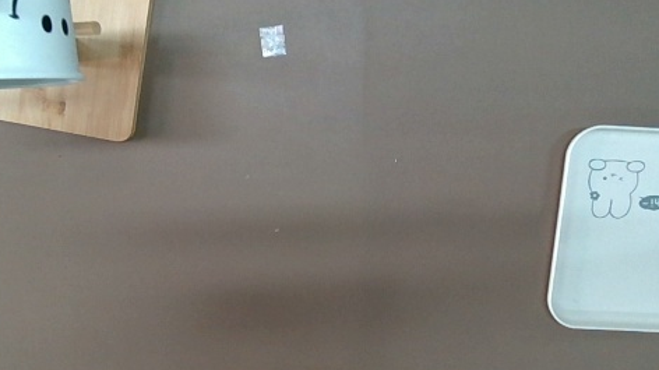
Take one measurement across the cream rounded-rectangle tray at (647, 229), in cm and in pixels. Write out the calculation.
Actual size ≈ 21.8 cm
Edges: (642, 329), (651, 129)
Apparent size = sqrt((651 - 642)^2 + (329 - 129)^2) = 200 px
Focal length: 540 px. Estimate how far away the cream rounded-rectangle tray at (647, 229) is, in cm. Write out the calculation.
Distance from the camera = focal length * actual size / apparent size = 540 * 21.8 / 200 = 58.9 cm
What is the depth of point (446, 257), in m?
0.580
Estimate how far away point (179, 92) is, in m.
0.554
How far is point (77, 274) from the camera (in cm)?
58.5
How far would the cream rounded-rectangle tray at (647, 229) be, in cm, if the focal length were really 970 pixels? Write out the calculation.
Distance from the camera = focal length * actual size / apparent size = 970 * 21.8 / 200 = 105.7 cm
